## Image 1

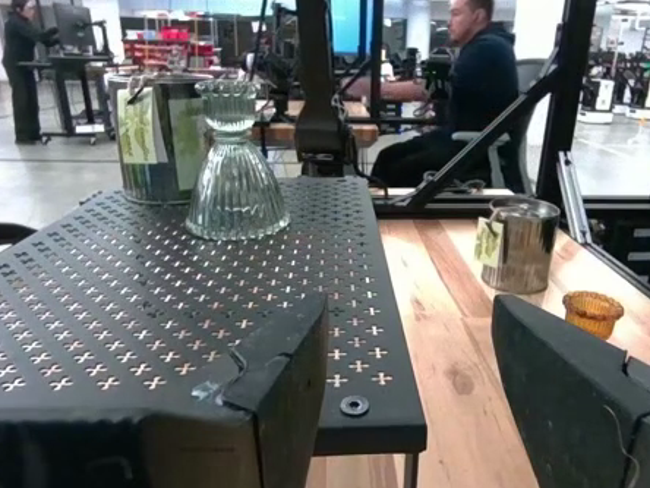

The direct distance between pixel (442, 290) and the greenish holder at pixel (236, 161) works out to 301 mm.
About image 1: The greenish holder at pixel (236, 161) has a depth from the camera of 309 mm.
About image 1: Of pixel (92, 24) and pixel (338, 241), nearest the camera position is pixel (338, 241).
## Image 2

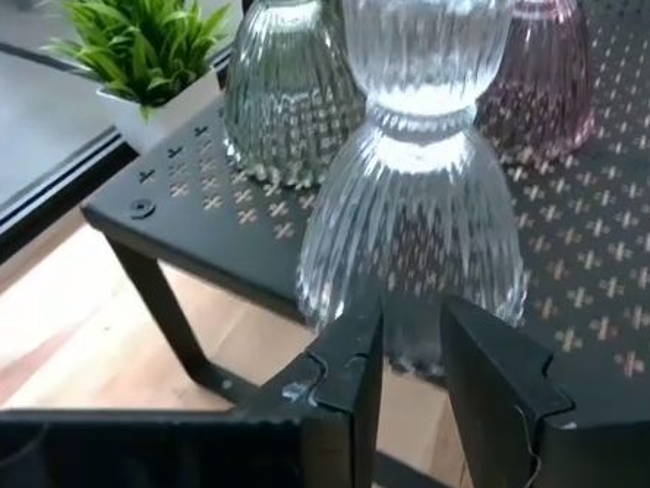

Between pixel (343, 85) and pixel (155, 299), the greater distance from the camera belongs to pixel (155, 299).
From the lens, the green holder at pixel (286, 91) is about 164 mm away.
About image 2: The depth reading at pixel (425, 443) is 243 mm.
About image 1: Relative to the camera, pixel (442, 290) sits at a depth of 519 mm.
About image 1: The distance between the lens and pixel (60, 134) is 4413 mm.
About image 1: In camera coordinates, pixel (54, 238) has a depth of 306 mm.
